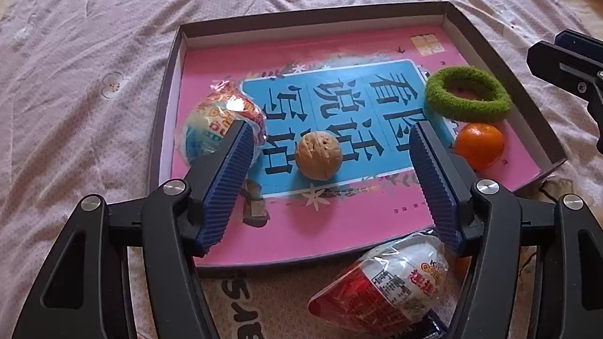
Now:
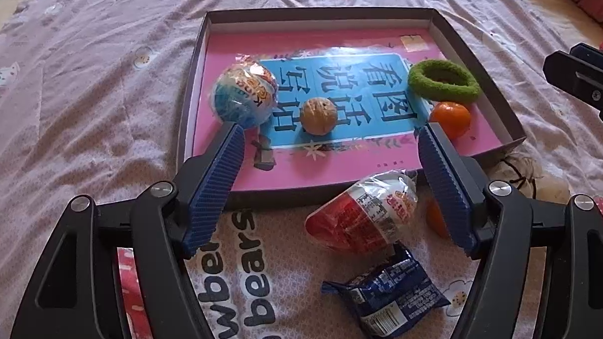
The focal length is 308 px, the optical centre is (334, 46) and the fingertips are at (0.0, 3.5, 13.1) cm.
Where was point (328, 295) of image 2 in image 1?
out of view
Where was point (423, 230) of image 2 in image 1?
[452, 285]
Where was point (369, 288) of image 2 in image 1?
out of view
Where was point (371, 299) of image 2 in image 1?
out of view
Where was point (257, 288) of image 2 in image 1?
out of view
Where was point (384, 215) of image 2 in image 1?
[407, 297]
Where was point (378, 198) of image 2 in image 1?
[400, 277]
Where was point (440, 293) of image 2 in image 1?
out of view
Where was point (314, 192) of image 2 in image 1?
[318, 260]
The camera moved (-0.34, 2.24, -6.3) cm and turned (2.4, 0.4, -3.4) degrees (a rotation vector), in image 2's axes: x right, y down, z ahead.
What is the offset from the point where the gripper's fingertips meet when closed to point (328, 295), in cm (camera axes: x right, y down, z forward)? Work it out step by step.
Same point in image 1: out of view, so can't triangulate
Depth by eye ~ 15.8 cm
Right of the camera ~ -0.4 cm
Down from the camera ~ 16.8 cm
From the fingertips = (right, down, depth) - fingertips = (-0.4, 16.8, 15.8) - (0.0, 3.5, 13.1) = (-0.4, 13.3, 2.7) cm
Between the fingers? no
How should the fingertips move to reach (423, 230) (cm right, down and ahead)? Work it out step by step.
Same point in image 1: (452, 285)
Lens distortion: too large to triangulate
Depth by eye ~ 20.0 cm
Right of the camera ~ 6.9 cm
Down from the camera ~ 14.2 cm
From the fingertips = (right, down, depth) - fingertips = (6.9, 14.2, 20.0) - (0.0, 3.5, 13.1) = (6.9, 10.7, 6.9) cm
Between the fingers? no
